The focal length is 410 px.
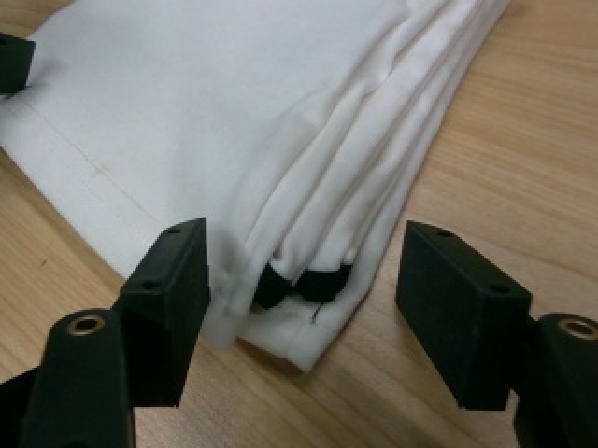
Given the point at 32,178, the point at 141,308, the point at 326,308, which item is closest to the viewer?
the point at 141,308

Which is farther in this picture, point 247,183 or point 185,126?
point 185,126

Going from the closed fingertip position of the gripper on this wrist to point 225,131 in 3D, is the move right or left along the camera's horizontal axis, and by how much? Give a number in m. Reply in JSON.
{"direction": "left", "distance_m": 0.023}

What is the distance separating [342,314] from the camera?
0.109 metres

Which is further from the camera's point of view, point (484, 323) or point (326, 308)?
point (326, 308)

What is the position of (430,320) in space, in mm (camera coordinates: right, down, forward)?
(26, 19, 84)

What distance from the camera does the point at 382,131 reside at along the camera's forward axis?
11.9 cm

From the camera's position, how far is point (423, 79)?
0.129 meters

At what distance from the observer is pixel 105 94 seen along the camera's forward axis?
14.5 cm

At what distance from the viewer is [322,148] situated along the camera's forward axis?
11.3 cm

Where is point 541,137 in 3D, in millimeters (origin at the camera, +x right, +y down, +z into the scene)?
(76, -27, 134)

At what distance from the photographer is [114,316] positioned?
0.061 m

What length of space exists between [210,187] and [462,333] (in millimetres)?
75

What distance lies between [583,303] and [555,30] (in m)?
0.106

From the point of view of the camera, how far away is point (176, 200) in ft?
0.391

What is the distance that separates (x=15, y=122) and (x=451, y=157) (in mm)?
156

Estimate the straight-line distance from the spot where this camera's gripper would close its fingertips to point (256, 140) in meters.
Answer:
0.034

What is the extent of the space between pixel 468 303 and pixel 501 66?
0.378 feet

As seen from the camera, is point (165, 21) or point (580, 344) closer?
point (580, 344)

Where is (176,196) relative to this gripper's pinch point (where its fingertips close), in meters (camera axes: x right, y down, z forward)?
(-0.037, -0.015, 0.007)

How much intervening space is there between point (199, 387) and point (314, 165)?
0.068 m

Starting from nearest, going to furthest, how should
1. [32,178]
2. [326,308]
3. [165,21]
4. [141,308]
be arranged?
[141,308] < [326,308] < [32,178] < [165,21]

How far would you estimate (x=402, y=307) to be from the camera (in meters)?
0.111

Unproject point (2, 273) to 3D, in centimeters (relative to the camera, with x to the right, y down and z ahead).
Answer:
(-10.5, 1.8, 13.5)

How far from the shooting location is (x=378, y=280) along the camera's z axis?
116mm

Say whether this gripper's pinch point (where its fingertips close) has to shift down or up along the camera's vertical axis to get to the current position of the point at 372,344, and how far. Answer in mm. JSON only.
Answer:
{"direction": "down", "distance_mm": 25}

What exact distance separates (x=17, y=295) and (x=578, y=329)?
15.2 centimetres
